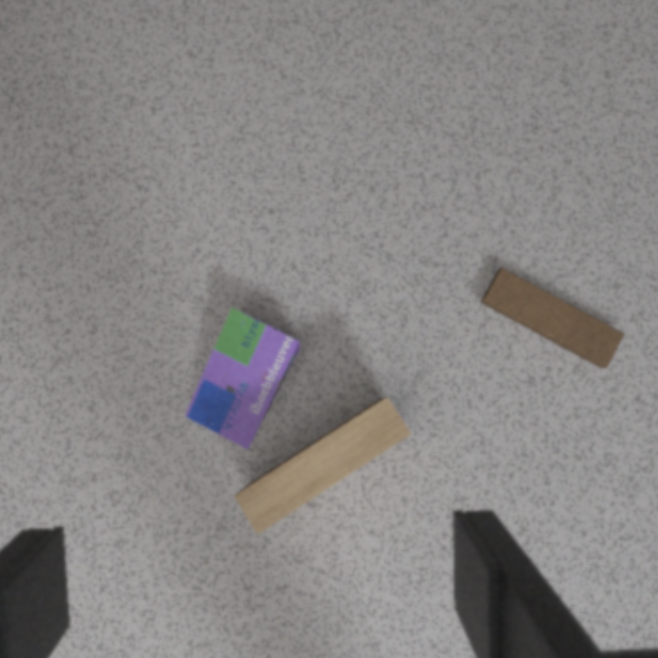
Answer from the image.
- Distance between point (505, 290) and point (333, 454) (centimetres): 17.1
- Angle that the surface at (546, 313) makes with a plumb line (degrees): 90
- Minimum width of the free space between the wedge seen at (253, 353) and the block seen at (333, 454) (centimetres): 2.0
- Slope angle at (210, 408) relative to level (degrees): 21
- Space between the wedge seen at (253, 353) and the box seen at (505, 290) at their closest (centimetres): 13.3
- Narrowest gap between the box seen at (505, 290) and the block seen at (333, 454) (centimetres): 10.0
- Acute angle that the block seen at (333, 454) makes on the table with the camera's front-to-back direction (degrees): 60
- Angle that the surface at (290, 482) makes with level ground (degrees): 0
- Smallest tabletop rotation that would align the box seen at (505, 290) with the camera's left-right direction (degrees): 30
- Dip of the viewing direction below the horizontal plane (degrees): 83
